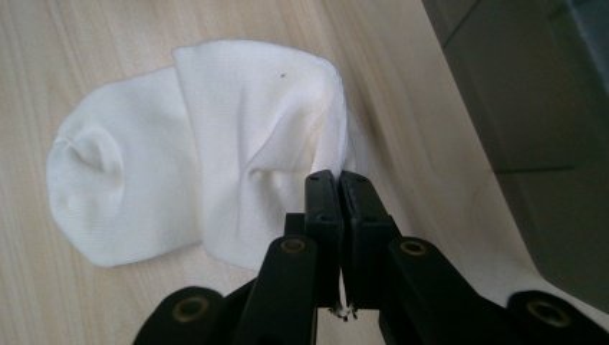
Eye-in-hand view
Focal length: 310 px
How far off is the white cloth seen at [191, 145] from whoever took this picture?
13 cm.
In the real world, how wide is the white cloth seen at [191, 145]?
8 cm.
